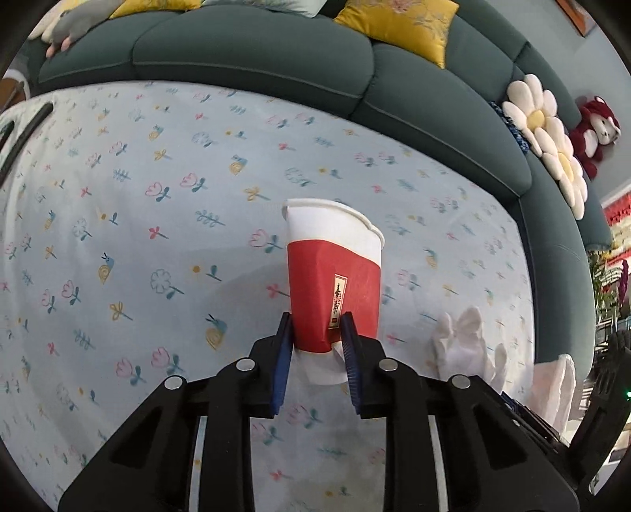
> Need depth of the point at x=383, y=435 from the camera. In centimetres, please. Use a full sentence.
From the viewpoint of this photo, the point at x=383, y=435 is 14.5 cm away.
> Need depth of the point at x=262, y=278 from the camera. In centimetres, please. Use a full sentence.
From the viewpoint of this photo, the point at x=262, y=278 is 16.4 cm away.
> Need depth of the point at x=355, y=229 from the camera. In centimetres, please. Use a full sentence.
From the viewpoint of this photo, the point at x=355, y=229 is 11.7 cm away.
> Need depth of the point at x=139, y=218 from the camera. In centimetres, please. Use a full sentence.
From the viewpoint of this photo, the point at x=139, y=218 is 14.8 cm away.
